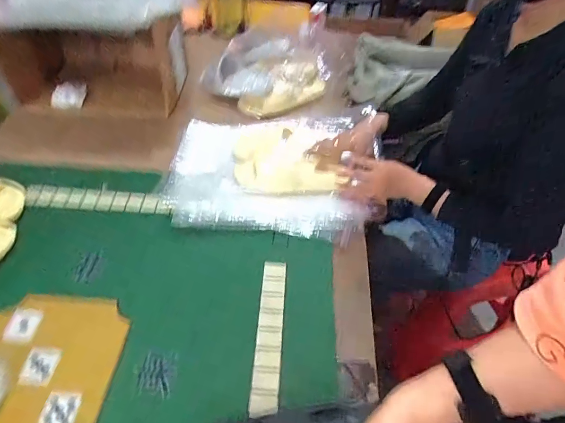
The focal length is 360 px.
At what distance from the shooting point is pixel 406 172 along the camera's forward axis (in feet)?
2.44

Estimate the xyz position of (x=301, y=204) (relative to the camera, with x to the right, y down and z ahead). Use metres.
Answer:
(0.039, -0.015, 0.716)

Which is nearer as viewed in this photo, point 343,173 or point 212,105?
point 343,173

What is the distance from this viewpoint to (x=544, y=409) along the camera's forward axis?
314 millimetres

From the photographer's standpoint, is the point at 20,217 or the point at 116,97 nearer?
the point at 20,217

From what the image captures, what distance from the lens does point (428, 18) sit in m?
2.02

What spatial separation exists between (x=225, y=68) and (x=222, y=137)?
0.31 meters

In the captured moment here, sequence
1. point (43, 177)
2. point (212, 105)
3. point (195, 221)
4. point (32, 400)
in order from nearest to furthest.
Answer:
point (32, 400) < point (195, 221) < point (43, 177) < point (212, 105)

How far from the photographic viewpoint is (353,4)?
2502 mm

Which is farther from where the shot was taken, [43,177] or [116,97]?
[116,97]

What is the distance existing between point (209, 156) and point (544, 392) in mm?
702

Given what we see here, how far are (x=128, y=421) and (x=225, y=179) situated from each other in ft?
1.38

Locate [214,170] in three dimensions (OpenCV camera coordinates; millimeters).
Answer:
(-154, -94, 808)

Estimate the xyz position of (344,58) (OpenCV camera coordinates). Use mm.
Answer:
(188, -460, 1071)

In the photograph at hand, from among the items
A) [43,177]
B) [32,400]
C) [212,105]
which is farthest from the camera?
[212,105]

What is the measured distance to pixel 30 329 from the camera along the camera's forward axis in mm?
557

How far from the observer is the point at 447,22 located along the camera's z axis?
2182 millimetres

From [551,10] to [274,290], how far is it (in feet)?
1.99

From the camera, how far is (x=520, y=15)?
0.57 meters

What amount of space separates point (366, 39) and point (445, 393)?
112.4 cm

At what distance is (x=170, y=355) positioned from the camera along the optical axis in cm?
54.1

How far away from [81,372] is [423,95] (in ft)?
3.08

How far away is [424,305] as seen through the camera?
962 mm
